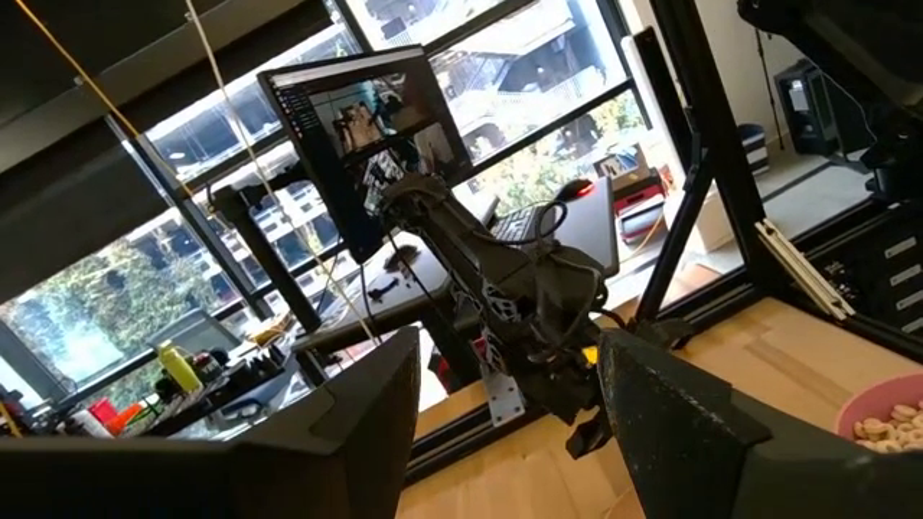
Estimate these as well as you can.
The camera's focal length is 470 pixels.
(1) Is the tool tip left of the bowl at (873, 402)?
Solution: yes
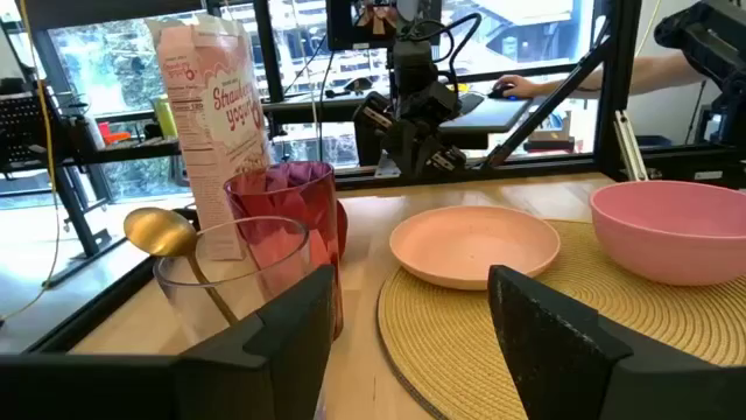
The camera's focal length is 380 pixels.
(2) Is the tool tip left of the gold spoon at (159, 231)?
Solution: no
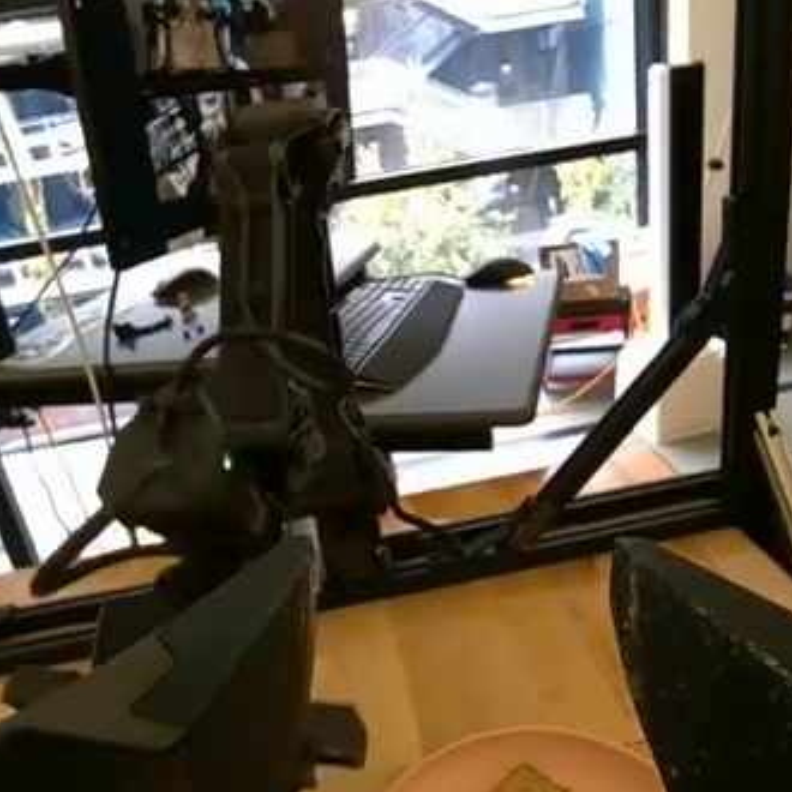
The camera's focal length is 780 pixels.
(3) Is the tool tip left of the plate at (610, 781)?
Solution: yes
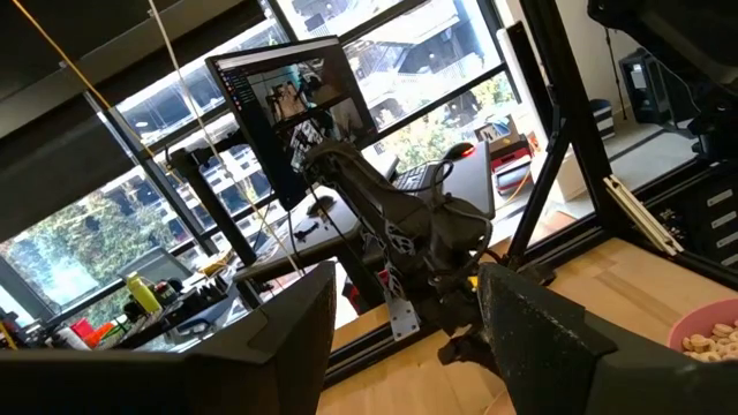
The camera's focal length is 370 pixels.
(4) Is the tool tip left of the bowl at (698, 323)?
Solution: yes
